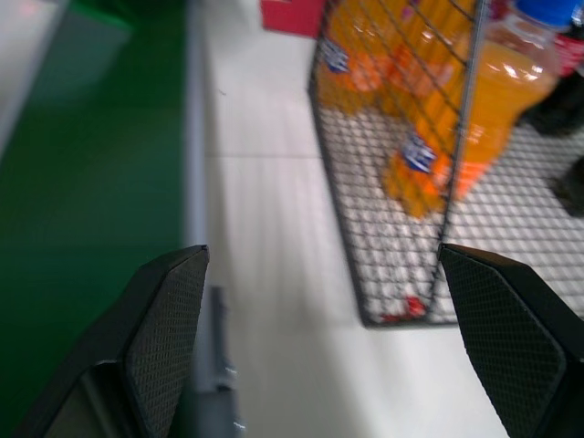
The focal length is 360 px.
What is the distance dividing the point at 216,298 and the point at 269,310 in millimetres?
91

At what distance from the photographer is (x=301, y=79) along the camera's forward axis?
1.201ft

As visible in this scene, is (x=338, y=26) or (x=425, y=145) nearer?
(x=425, y=145)

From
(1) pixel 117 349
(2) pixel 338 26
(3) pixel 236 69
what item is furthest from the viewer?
(3) pixel 236 69

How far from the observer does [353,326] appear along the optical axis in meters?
0.222

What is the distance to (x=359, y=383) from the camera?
20.1 centimetres

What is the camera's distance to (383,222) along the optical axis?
282 millimetres

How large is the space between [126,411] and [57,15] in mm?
281

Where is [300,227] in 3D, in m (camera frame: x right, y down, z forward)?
(0.005, 0.005, 0.263)

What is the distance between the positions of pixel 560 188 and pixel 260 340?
12.62 inches

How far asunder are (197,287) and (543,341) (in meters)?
0.077

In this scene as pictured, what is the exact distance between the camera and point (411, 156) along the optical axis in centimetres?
24.3

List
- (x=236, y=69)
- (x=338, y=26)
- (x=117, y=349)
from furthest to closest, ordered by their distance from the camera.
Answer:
(x=236, y=69), (x=338, y=26), (x=117, y=349)

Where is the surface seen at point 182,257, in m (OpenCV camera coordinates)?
(-0.027, 0.009, 0.087)

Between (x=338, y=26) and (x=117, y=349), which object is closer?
(x=117, y=349)

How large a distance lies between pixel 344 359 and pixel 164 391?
0.512ft

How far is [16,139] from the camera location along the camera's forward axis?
0.167 meters

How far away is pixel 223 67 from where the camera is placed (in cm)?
36.0

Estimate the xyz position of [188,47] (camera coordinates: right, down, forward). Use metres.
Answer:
(-0.071, -0.118, 0.240)

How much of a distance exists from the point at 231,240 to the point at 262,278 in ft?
0.119

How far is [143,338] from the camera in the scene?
0.207 feet

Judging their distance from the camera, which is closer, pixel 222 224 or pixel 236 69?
pixel 222 224

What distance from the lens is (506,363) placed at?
7.2 centimetres
